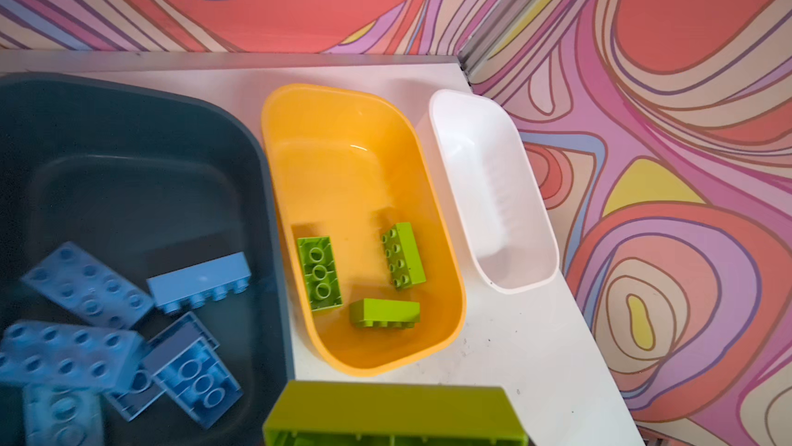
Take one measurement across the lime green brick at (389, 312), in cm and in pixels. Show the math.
Actual size: about 7.0 cm
Endpoints: (349, 312), (419, 313)
Size in the image = sqrt((419 - 349)^2 + (313 - 312)^2) = 70 px
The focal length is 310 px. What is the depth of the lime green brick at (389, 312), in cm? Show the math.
Depth = focal length * actual size / size in the image = 310 * 7.0 / 70 = 31.0 cm
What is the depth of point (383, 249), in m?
0.354
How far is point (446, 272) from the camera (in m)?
0.321
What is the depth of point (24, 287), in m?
0.199
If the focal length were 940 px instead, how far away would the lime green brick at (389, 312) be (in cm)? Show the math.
Depth = focal length * actual size / size in the image = 940 * 7.0 / 70 = 94.0 cm
